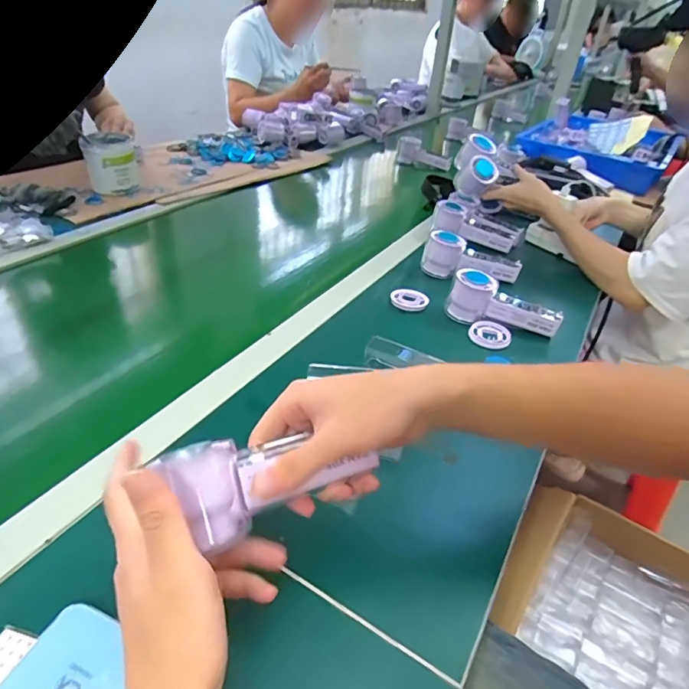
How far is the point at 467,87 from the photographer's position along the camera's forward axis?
1.99 metres

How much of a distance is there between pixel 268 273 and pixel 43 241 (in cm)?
216.9

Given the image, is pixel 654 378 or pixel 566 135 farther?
pixel 566 135

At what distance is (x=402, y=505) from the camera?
44.1 centimetres

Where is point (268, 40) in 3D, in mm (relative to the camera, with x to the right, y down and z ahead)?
(-256, -1018, 1605)

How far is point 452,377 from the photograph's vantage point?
0.32m

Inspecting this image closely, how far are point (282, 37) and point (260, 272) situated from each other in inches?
54.26

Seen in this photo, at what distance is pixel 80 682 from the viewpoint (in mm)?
282

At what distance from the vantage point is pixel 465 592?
1.353ft

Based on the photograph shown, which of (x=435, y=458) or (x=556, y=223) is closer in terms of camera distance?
(x=435, y=458)

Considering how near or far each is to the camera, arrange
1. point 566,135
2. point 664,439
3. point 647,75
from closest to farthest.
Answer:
point 664,439 < point 566,135 < point 647,75

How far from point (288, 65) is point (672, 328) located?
1.49m

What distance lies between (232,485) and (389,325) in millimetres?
390

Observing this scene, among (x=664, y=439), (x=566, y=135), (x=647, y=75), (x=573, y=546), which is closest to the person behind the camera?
(x=664, y=439)

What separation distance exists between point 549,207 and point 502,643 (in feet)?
2.12

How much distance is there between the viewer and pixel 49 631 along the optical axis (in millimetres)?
308

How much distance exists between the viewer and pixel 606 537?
35.64 inches

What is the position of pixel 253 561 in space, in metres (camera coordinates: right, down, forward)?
(-0.058, 0.138, 0.305)

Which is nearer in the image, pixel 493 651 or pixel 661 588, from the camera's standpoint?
pixel 493 651

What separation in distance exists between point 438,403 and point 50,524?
12.37 inches

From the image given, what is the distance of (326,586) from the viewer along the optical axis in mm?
394

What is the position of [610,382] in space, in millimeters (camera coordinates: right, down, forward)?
(182, 26, 328)

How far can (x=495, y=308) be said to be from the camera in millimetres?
636
